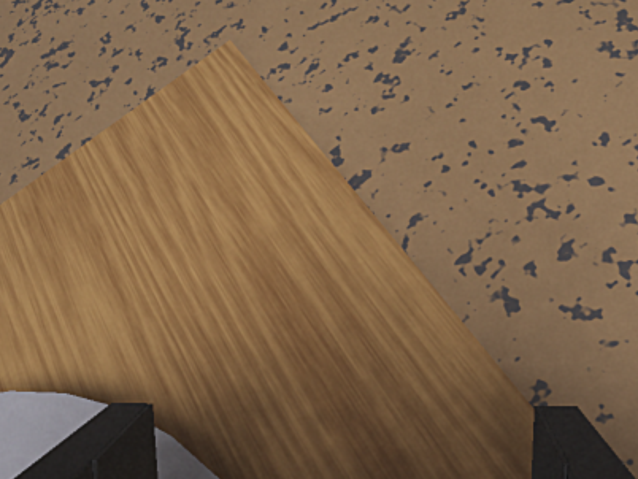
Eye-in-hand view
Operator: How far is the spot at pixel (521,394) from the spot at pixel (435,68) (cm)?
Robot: 10.7
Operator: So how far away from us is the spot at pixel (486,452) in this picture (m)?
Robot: 0.153
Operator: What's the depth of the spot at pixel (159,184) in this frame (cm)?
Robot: 23.8
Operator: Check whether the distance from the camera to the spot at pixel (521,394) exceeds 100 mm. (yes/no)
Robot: yes
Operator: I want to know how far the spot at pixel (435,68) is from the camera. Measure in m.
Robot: 0.222
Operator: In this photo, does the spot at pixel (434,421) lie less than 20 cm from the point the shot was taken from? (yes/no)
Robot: yes
